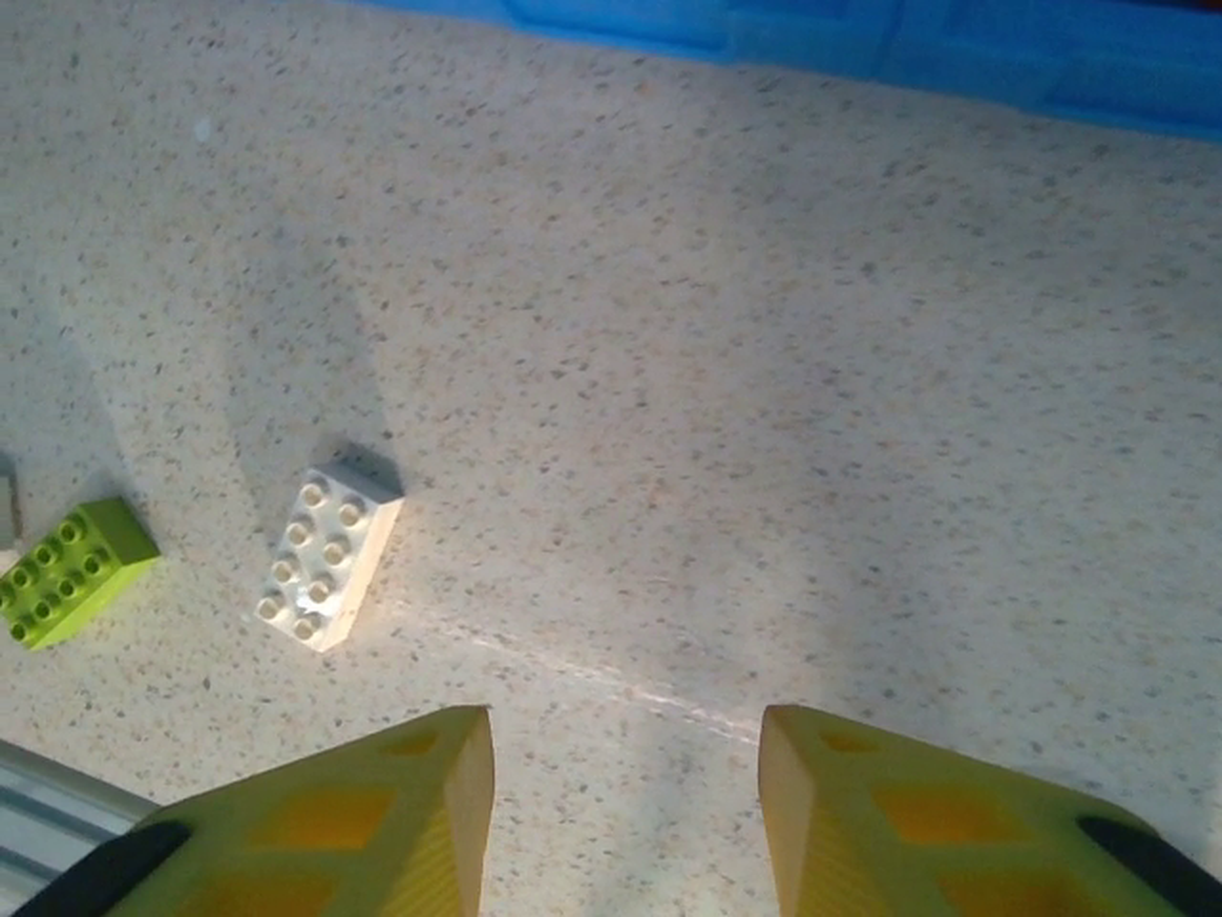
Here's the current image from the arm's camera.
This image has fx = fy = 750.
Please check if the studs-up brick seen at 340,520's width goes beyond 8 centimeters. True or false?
False
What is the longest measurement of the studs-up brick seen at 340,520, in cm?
6.3
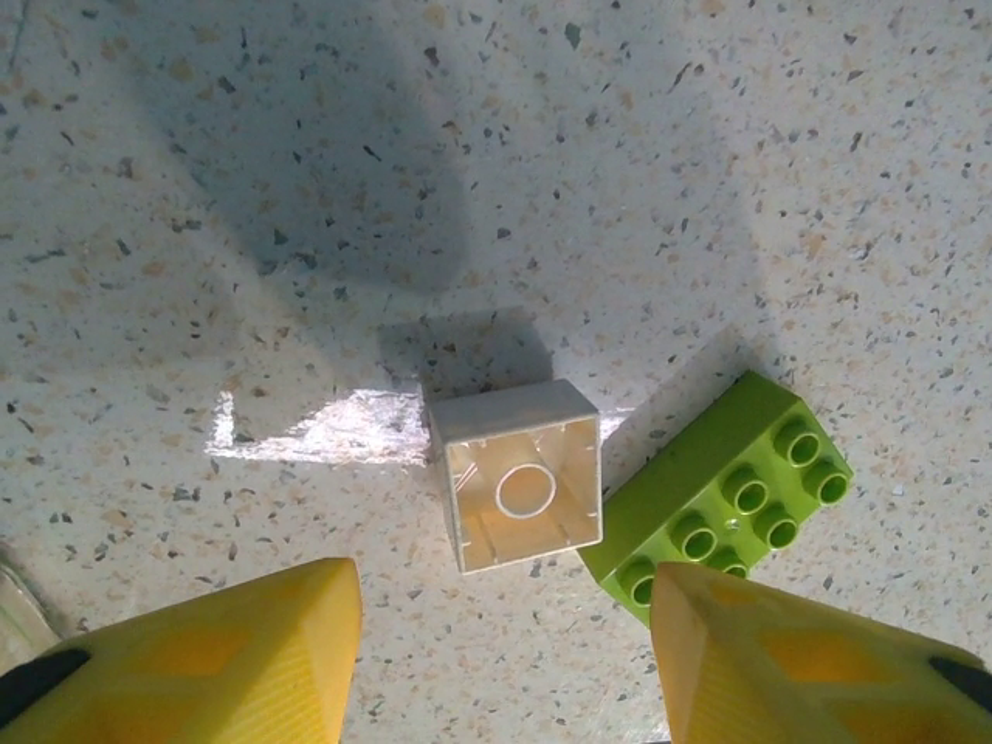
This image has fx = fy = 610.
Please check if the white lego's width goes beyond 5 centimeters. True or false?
False
